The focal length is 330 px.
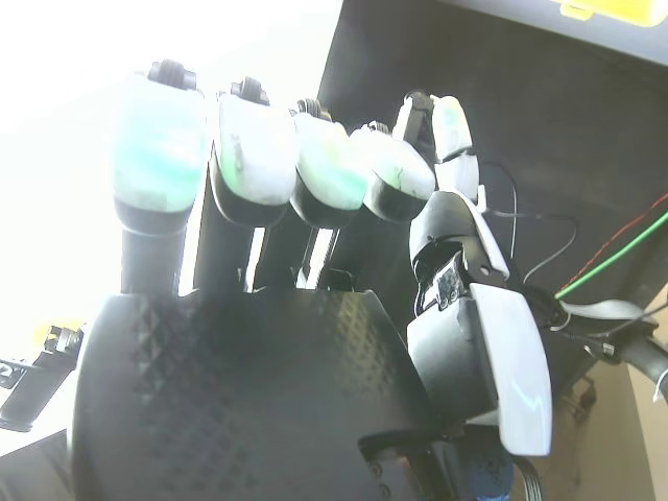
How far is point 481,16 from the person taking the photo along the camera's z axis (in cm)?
50.3

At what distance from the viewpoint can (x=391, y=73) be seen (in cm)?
56.7

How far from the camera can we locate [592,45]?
48.6 centimetres

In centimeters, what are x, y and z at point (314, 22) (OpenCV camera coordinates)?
(-3.1, -36.4, 47.6)

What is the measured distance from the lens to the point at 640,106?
1.697 feet

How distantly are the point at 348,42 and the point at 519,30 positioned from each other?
0.27 m

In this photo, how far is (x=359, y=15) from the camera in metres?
0.52

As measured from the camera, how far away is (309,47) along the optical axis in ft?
1.60

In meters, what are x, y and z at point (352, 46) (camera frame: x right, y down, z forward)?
(0.028, -0.370, 0.540)

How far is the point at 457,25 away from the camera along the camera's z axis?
1.708 ft

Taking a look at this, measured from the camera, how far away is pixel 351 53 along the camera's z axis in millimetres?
545

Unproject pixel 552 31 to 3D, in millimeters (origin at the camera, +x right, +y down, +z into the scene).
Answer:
(336, -368, 486)

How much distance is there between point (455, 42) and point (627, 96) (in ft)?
0.98

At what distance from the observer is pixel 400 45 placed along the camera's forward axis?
21.57 inches
